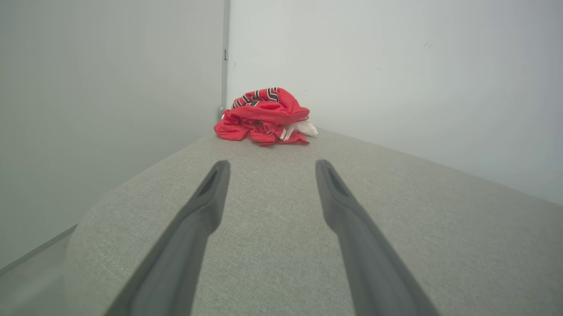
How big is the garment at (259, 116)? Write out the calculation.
Physical size: about 18.4 cm
Edges: (221, 118), (309, 115)
Size in pixels = sqrt((309 - 221)^2 + (118 - 115)^2) = 88 px
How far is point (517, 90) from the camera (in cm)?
53.7
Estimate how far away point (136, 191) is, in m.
0.305
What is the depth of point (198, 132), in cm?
82.4
